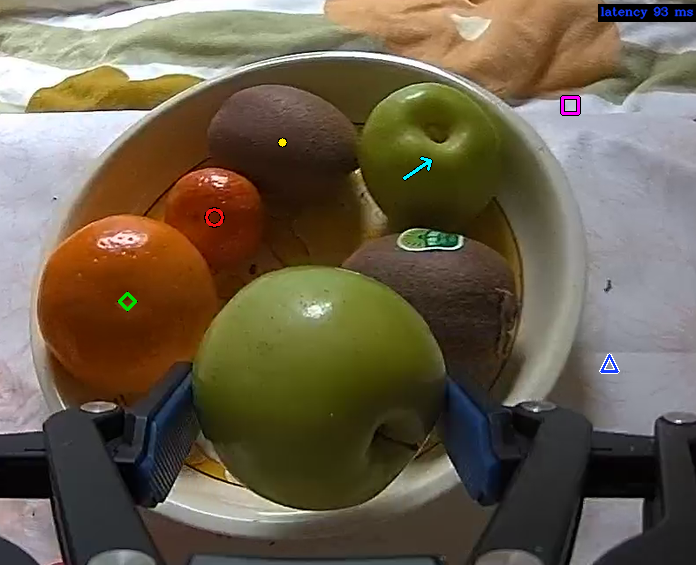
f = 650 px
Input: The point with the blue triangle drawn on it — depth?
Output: It's about 22.3 centimeters away.
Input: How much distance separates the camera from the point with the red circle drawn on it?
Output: The camera is 23.5 centimeters from the point with the red circle drawn on it.
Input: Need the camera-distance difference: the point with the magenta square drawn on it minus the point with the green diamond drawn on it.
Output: by 32.9 centimeters
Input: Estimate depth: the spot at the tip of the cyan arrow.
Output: Maybe 21.8 centimeters.
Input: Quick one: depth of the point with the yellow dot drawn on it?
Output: Its depth is about 24.7 centimeters.
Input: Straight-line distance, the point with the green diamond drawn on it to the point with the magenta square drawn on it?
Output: Around 44.8 centimeters, point to point.
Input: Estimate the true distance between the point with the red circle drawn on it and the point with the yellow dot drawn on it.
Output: Best guess: 4.0 centimeters.
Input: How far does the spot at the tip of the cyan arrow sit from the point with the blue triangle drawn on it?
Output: 9.7 centimeters
